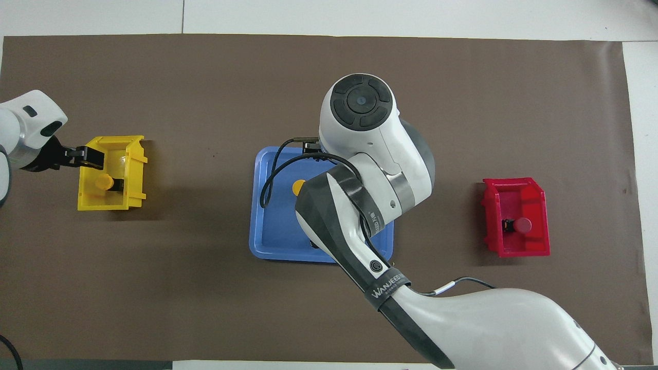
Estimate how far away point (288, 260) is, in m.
0.819
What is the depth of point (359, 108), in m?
0.385
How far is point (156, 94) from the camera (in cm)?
88.2
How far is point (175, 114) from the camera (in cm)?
87.6
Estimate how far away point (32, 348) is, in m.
0.810
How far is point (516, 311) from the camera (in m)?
0.326
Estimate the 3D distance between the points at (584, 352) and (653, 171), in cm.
80.7
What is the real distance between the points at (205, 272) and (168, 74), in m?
0.500
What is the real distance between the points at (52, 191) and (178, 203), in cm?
30.9
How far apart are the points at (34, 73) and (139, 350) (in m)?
0.737
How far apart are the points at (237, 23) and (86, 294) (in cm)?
75.6
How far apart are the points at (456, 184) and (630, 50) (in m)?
0.570
